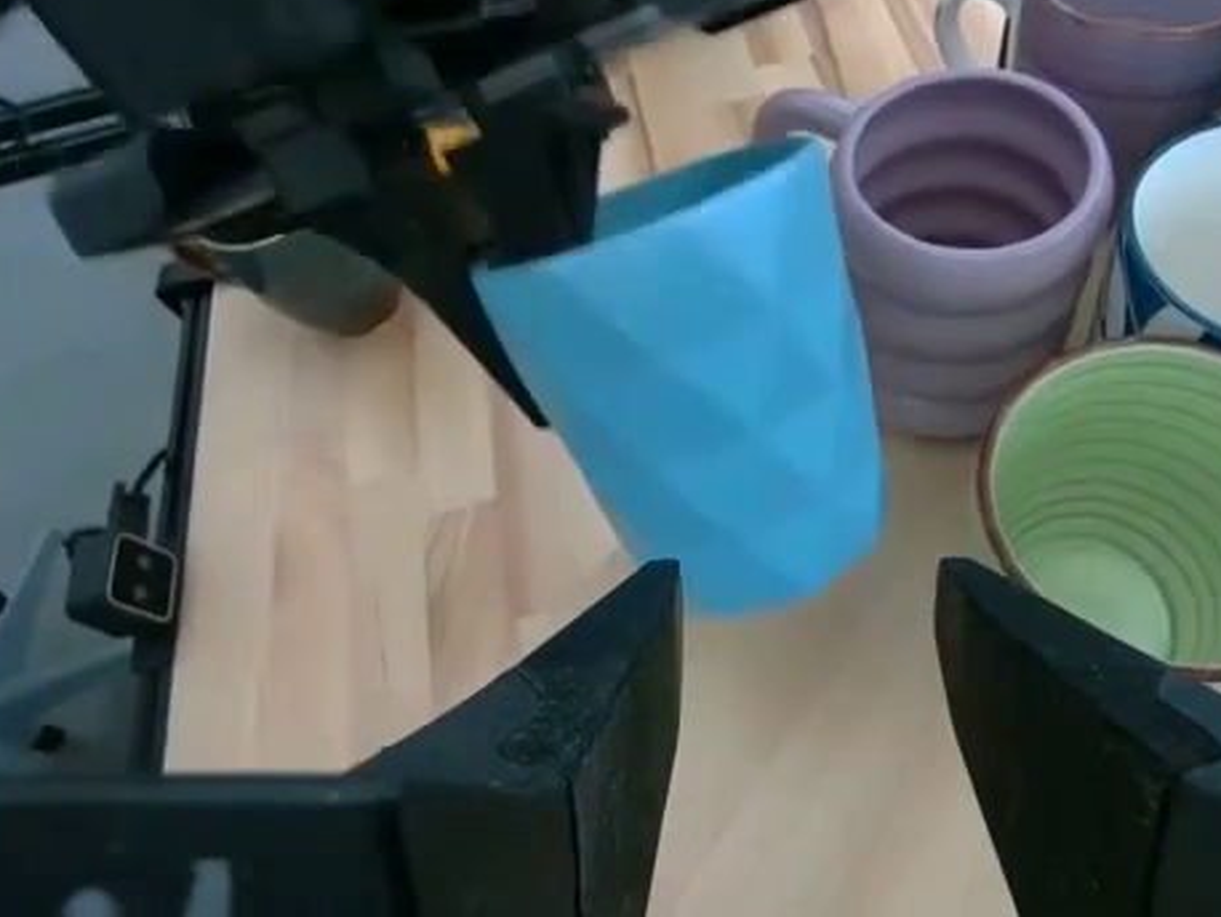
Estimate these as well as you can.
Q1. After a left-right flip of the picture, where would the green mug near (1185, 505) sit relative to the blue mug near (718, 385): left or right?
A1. left

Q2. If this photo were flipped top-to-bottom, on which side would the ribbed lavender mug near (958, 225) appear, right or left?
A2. right

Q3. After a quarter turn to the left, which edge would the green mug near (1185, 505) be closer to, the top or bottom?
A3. top

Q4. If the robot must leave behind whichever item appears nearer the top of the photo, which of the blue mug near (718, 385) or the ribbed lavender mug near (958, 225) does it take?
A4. the blue mug

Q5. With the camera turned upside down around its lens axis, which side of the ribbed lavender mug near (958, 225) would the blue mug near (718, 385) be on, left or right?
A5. right

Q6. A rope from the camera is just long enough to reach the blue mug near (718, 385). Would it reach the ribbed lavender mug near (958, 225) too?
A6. no

